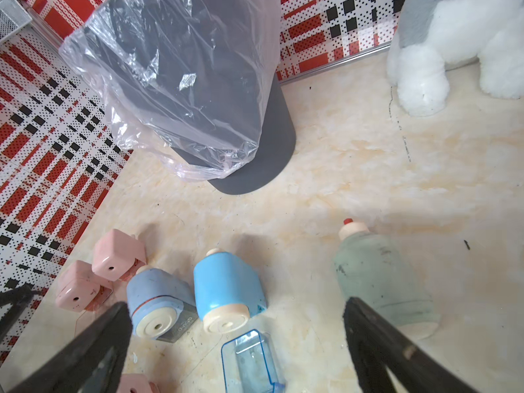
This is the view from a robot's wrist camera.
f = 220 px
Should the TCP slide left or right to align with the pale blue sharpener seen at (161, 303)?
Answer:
left
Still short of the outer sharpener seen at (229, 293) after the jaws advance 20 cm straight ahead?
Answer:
No.
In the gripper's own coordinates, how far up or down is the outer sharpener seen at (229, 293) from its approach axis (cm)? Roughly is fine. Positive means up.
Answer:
-10
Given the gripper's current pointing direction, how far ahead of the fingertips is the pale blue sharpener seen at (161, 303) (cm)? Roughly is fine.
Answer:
12
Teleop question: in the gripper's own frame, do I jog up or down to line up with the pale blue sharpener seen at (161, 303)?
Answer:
down
